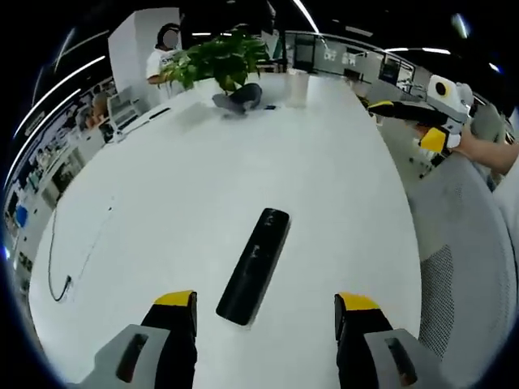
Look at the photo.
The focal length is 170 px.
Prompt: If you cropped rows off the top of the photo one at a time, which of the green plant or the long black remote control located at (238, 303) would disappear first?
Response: the green plant

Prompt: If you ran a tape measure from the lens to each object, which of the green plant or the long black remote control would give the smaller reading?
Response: the long black remote control

